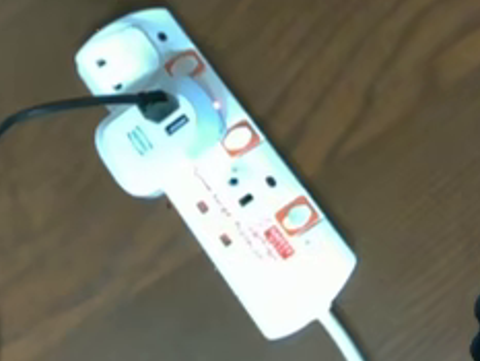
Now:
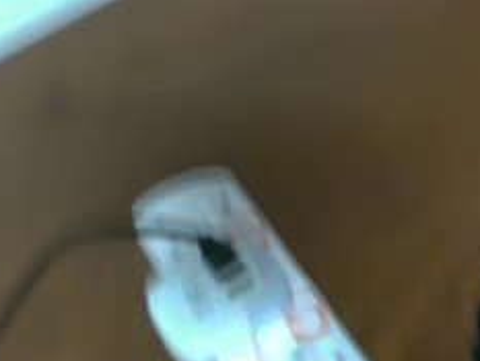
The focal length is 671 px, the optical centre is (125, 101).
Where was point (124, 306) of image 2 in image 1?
[78, 131]
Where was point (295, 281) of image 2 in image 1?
[226, 106]
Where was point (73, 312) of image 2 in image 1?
[32, 140]
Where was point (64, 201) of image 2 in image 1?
[9, 33]
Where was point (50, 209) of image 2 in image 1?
out of view
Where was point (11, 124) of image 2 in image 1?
out of view
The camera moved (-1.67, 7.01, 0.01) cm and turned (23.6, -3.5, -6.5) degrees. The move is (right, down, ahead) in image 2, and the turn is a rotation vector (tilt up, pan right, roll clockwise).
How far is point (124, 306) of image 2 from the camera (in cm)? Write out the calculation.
In image 1: (78, 131)
Lens distortion: small
Corrected for the turn = (78, 131) rotated by (-23.6, 3.5, 6.5) degrees = (96, 425)
Shift in y = 425 - 306 = 119 px
Pixels from centre = 425 - 101 = 324 px
Depth = (focal length * move down - pixels from centre * move ahead) / shift = (671 * 7.01 - 324 * 0.01) / 119 = (4703.71 - 3.24) / 119 = 4700.47 / 119 = 39.5 cm
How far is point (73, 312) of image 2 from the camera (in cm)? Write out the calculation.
In image 1: (32, 140)
Lens distortion: small
Corrected for the turn = (32, 140) rotated by (-23.6, 3.5, 6.5) degrees = (44, 429)
Shift in y = 429 - 312 = 117 px
Pixels from centre = 429 - 101 = 328 px
Depth = (focal length * move down - pixels from centre * move ahead) / shift = (671 * 7.01 - 328 * 0.01) / 117 = (4703.71 - 3.28) / 117 = 4700.43 / 117 = 40.2 cm
